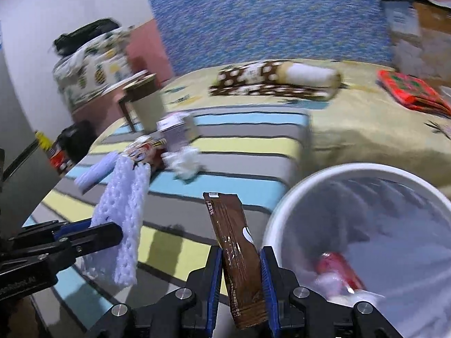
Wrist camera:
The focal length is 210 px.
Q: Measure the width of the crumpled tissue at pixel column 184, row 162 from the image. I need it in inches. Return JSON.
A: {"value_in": 1.8}
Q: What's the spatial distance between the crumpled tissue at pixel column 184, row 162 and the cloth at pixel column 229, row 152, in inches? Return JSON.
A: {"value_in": 3.1}
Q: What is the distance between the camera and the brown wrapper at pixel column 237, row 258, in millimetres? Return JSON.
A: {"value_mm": 116}
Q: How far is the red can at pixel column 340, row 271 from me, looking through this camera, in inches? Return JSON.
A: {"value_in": 10.7}
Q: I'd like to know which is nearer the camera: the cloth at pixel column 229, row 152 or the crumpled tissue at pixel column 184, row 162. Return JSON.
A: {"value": "crumpled tissue"}
